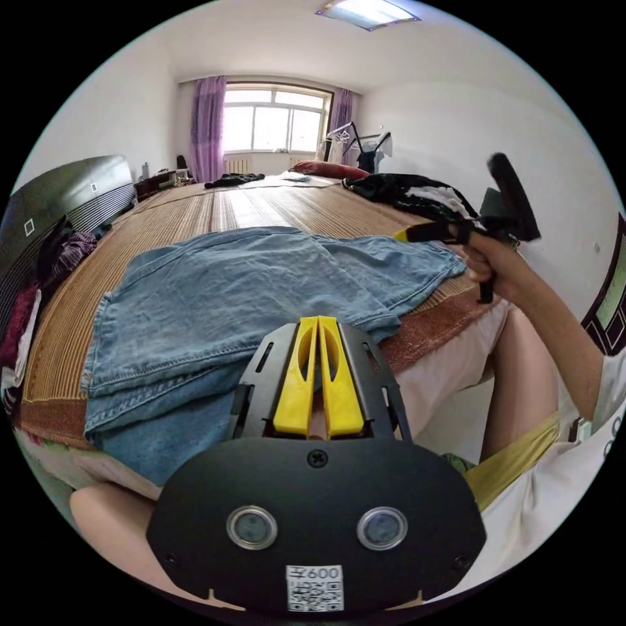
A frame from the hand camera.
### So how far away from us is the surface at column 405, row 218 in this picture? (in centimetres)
~66.3 centimetres.

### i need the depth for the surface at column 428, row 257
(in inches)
~15.7 inches.

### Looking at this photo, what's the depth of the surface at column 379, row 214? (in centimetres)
~67.6 centimetres.

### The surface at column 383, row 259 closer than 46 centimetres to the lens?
Yes.

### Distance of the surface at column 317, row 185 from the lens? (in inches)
~40.1 inches.

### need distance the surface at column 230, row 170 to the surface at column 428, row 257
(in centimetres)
~415.2 centimetres.

